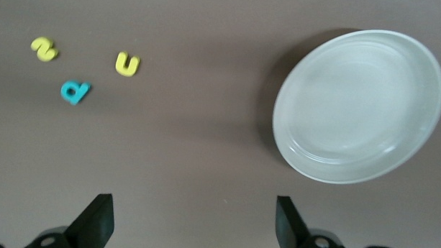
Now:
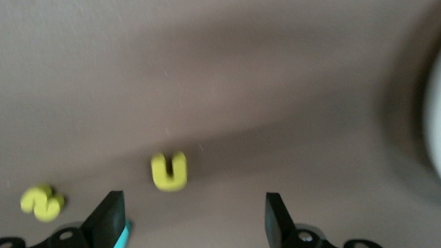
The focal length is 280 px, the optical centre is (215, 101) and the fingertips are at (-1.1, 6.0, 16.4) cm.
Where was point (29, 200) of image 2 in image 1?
[38, 43]
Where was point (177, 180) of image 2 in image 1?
[129, 70]
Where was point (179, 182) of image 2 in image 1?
[130, 71]
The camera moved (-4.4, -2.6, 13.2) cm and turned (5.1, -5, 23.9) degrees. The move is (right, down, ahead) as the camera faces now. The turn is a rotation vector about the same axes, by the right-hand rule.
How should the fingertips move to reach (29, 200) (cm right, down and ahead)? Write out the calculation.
In image 1: (38, 43)
Lens distortion: small
Corrected for the turn = (38, 43) rotated by (-5.1, 5, -23.9) degrees = (68, 137)
Parallax in y = 137 − 200 = -63 px
Pixels from centre = 137 − 101 = 36 px
Depth = (focal length × move down − pixels from centre × move ahead) ÷ parallax = (280 × (-2.6) − 36 × 13.2) ÷ (-63) = (-728 − 475.2) ÷ (-63) = -1203.2 ÷ (-63) = 19.1 cm
Right of the camera ≈ -12.9 cm
Down from the camera ≈ 6.8 cm
From the fingertips = (right, down, depth) − fingertips = (-12.9, 6.8, 19.1) − (-1.1, 6.0, 16.4) = (-11.8, 0.8, 2.7) cm
Between the fingers? no
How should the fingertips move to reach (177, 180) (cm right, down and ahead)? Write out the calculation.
In image 1: (129, 70)
Lens distortion: small
Corrected for the turn = (129, 70) rotated by (-5.1, 5, -23.9) degrees = (155, 126)
Parallax in y = 126 − 180 = -54 px
Pixels from centre = 126 − 101 = 25 px
Depth = (focal length × move down − pixels from centre × move ahead) ÷ parallax = (280 × (-2.6) − 25 × 13.2) ÷ (-54) = (-728 − 330) ÷ (-54) = -1058 ÷ (-54) = 19.6 cm
Right of the camera = (x − centre x) × depth ÷ focal length = (177 − 215) × 19.6 ÷ 280 = -2.7 cm
Down from the camera = (y − centre y) × depth ÷ focal length = (180 − 101) × 19.6 ÷ 280 = 5.5 cm
From the fingertips = (right, down, depth) − fingertips = (-2.7, 5.5, 19.6) − (-1.1, 6.0, 16.4) = (-1.6, -0.5, 3.2) cm
Between the fingers? no
